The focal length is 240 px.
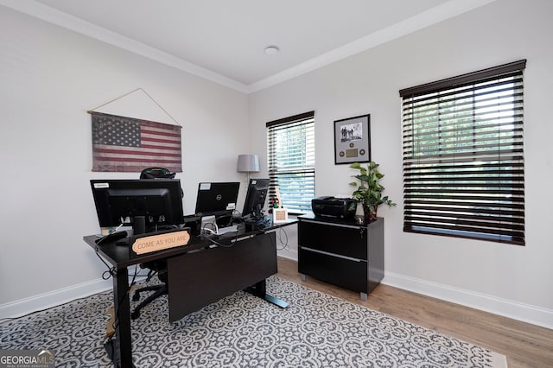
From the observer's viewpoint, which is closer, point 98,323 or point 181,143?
point 98,323

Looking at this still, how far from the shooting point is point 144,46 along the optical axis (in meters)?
2.90

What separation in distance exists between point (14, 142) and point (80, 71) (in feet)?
3.07

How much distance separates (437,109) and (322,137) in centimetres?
133

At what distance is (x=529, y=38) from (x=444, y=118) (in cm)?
80

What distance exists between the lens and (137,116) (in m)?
2.88

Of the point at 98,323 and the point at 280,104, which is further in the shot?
the point at 280,104

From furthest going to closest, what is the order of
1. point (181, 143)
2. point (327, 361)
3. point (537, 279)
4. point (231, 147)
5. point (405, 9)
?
point (231, 147) > point (181, 143) > point (405, 9) > point (537, 279) > point (327, 361)

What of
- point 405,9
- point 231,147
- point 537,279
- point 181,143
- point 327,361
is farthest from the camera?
point 231,147

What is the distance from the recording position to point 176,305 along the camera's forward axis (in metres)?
1.72

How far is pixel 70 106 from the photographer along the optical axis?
243 cm

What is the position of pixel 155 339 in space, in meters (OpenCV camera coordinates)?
(-0.94, 1.20, 1.81)

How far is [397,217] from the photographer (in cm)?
262

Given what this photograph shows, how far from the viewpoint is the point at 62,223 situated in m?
2.38

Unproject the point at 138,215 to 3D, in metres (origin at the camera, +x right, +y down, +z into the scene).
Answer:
(-0.96, 0.22, 1.63)

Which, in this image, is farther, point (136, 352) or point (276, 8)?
point (276, 8)

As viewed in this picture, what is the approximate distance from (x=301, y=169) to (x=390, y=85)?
1559 mm

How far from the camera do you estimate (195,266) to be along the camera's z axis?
6.02ft

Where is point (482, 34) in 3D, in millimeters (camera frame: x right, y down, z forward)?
(1856, -1343, 2119)

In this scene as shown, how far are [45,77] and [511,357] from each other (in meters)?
4.47

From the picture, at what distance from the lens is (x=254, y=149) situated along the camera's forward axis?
4156 millimetres

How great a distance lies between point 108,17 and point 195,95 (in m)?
1.25

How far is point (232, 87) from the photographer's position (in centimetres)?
394
